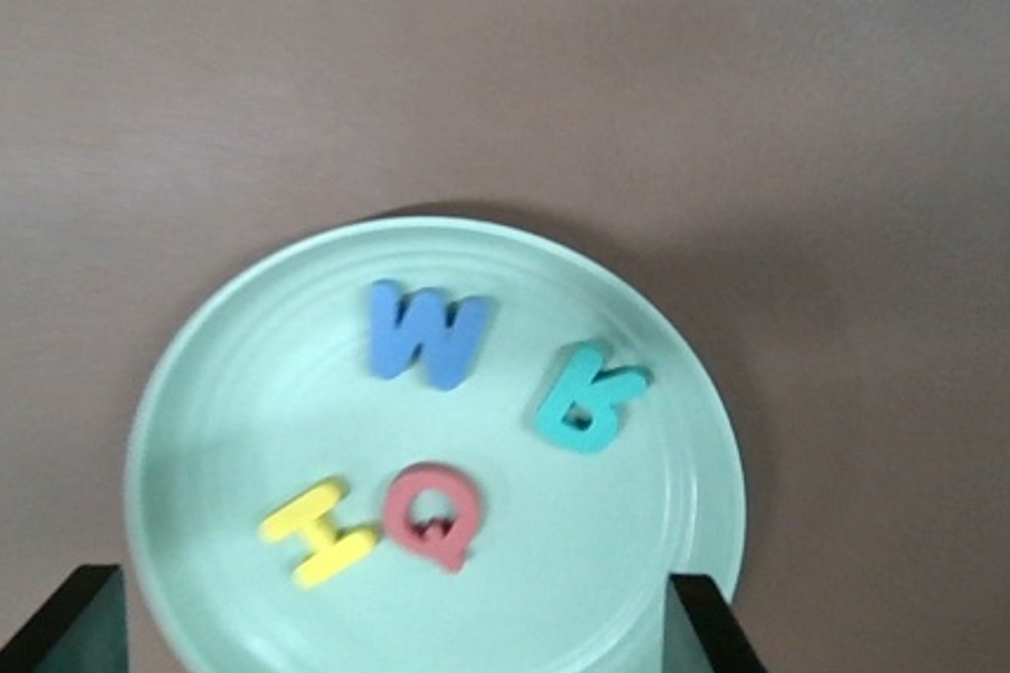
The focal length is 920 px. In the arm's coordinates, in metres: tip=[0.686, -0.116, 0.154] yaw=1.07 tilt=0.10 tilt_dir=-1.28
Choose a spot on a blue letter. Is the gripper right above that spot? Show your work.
Blue letter: at (413, 328)
Where the gripper would land: (453, 390)
Gap right in the image: about -0.012 m
Gap up in the image: about 0.023 m
Image right, in the arm's axes = (cos(yaw), sin(yaw)) = (cos(1.07), sin(1.07)) = (0.480, 0.877)
Image up, in the arm's axes = (-sin(yaw), cos(yaw)) = (-0.877, 0.480)
Move = gap right * image right + gap up * image up = -0.012 * (0.480, 0.877) + 0.023 * (-0.877, 0.480) = (-0.026, 0.001) m
Target = tip + move = (0.686, -0.116) + (-0.026, 0.001) = (0.660, -0.115) m
Distance to move = sqrt((-0.026)^2 + 0.001^2) = 0.026 m
Lined up (within 0.02 m)? 0.026 >= 0.02, so no
